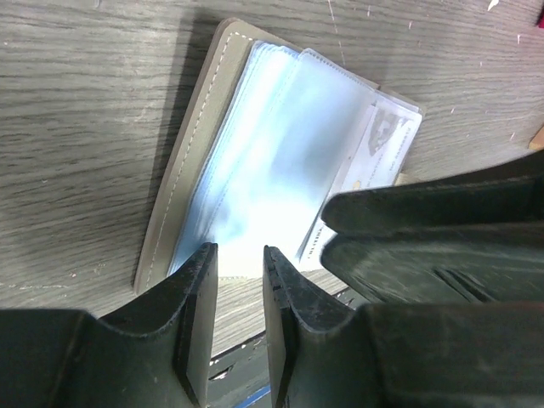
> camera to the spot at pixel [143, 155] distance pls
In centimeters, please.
It's roughly 11.5 cm from the lens.
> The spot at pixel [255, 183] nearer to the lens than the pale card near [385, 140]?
yes
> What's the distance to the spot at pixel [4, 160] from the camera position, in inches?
I'd estimate 3.5 in.
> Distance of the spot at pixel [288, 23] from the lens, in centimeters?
Around 13.0 cm.
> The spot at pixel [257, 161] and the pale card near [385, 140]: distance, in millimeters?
Approximately 83 mm.
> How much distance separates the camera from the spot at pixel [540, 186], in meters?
Depth: 0.130 m.
